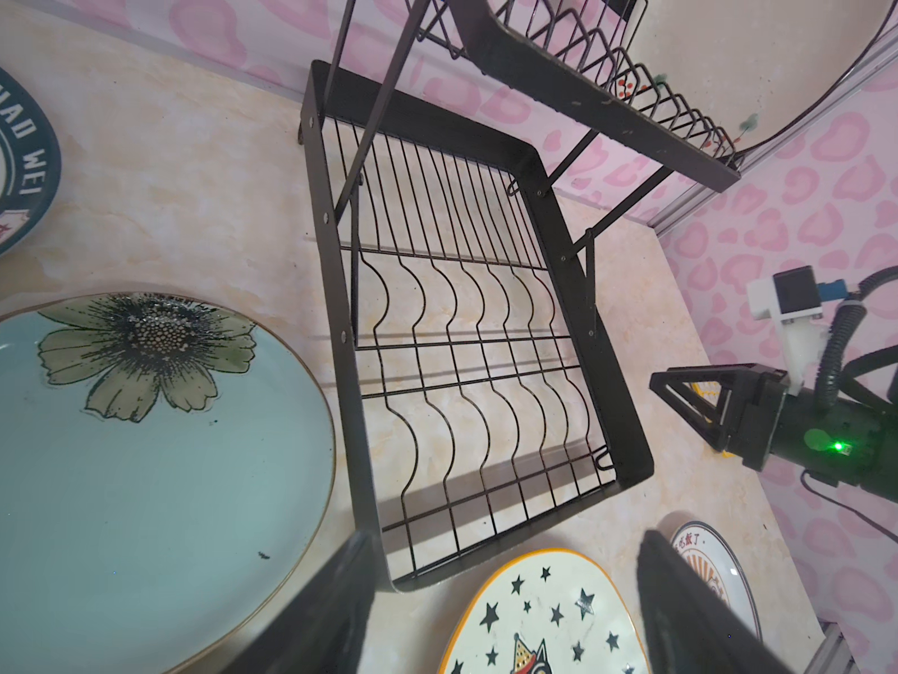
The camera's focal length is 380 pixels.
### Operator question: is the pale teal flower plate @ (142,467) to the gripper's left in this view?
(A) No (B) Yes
B

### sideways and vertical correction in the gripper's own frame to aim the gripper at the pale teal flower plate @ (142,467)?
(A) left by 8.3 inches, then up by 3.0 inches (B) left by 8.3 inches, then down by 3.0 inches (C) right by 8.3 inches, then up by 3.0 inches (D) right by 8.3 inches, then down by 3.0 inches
B

